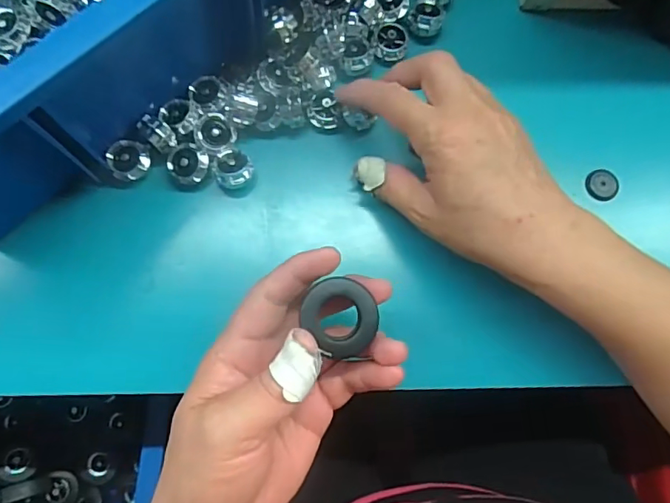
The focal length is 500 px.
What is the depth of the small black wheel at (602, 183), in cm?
33.6
